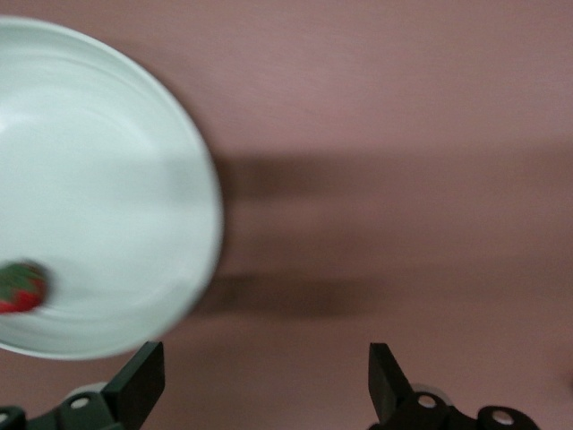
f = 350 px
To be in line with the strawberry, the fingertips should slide 15.8 centimeters to the left.
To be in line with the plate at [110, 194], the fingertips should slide 10.2 centimeters to the left.
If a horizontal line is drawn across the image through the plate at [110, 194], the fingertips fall below it.
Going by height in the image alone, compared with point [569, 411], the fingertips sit higher.
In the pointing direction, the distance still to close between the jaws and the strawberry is 5.4 centimeters.
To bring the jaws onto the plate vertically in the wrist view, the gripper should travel 7.2 centimeters up.
